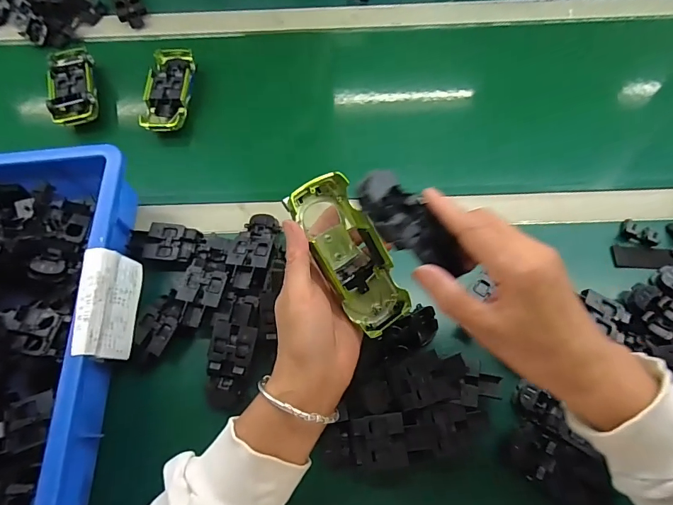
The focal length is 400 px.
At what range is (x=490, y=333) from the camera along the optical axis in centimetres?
24.4

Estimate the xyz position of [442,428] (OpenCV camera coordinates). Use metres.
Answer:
(0.096, 0.160, 0.357)

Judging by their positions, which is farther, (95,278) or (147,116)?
(147,116)

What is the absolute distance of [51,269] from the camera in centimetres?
42.9

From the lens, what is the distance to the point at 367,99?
561 millimetres

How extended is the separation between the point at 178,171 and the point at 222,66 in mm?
208

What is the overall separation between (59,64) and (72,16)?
0.112 metres

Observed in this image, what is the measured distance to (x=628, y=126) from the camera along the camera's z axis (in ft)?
2.793

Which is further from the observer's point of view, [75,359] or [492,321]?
[75,359]

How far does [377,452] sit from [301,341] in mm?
150

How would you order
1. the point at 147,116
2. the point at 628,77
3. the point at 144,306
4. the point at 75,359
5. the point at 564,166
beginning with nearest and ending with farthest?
the point at 75,359
the point at 144,306
the point at 147,116
the point at 628,77
the point at 564,166

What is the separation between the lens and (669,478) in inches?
8.86

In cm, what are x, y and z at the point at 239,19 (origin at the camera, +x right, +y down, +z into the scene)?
(-14.9, -36.0, 62.6)

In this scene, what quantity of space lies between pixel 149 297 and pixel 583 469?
1.453 ft

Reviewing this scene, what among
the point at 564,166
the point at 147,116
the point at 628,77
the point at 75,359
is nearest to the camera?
the point at 75,359

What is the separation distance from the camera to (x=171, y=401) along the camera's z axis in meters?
0.411

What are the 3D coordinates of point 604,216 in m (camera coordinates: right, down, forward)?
(0.313, -0.042, 0.454)

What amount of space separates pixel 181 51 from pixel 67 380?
1.513 feet

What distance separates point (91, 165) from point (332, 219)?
32.8cm

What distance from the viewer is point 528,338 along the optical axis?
23.3cm

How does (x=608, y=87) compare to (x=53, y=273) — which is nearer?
(x=53, y=273)

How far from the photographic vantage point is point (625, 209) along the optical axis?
45.1 centimetres

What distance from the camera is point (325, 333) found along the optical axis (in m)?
0.294
